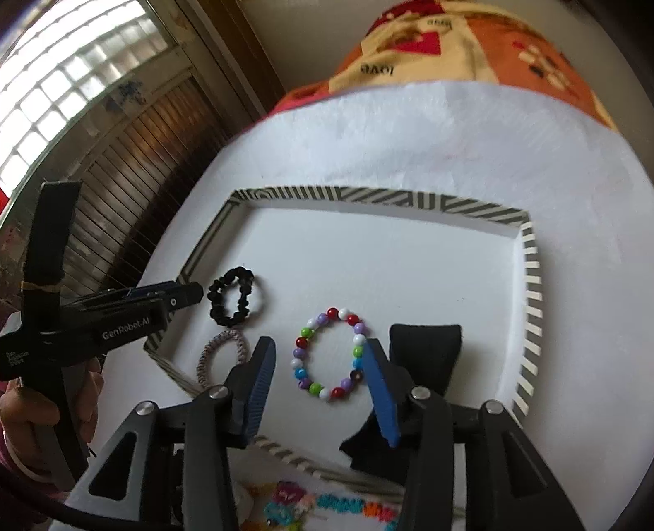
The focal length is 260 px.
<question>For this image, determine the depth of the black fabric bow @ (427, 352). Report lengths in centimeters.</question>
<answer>13.7 centimeters</answer>
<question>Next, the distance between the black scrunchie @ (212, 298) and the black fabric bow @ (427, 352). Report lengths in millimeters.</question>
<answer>210 millimeters</answer>
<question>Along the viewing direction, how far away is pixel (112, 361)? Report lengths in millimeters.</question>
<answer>267 millimeters</answer>
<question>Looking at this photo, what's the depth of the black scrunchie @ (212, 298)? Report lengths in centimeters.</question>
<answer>24.4 centimeters</answer>
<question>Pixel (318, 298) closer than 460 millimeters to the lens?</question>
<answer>yes</answer>
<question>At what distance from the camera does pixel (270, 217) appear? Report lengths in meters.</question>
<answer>0.299 meters</answer>
